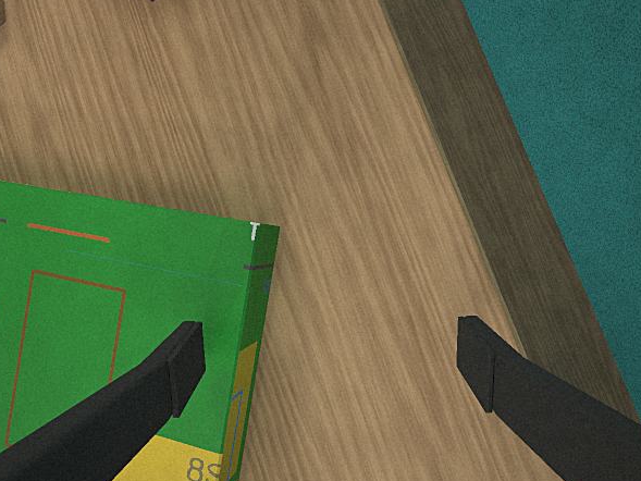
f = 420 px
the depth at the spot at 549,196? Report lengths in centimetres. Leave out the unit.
91.4
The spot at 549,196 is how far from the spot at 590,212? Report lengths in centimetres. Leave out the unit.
17.5
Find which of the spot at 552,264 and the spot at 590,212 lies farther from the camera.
spot at 552,264
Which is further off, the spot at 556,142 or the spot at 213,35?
spot at 556,142
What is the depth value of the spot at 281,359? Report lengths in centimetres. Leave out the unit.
16.3
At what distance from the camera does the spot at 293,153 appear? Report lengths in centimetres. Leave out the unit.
16.3
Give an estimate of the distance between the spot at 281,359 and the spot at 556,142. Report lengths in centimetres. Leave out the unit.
79.0
